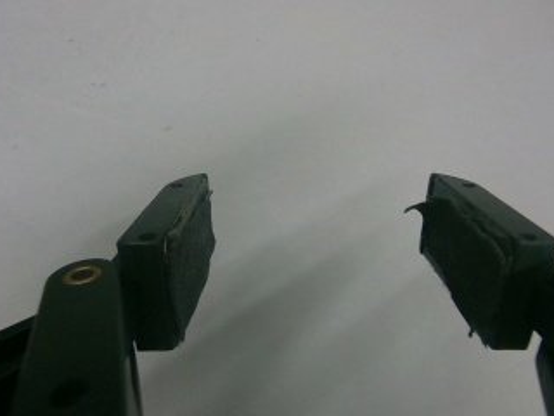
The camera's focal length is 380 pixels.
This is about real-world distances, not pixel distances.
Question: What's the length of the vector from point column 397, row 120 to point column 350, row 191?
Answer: About 4.4 centimetres

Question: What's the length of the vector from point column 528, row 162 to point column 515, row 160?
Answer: About 0.7 centimetres

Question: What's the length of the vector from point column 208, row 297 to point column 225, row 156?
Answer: About 5.2 centimetres

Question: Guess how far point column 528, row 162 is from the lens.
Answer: About 16.3 centimetres

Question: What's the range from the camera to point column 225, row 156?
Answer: About 14.0 centimetres

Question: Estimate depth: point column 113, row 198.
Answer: About 12.7 centimetres

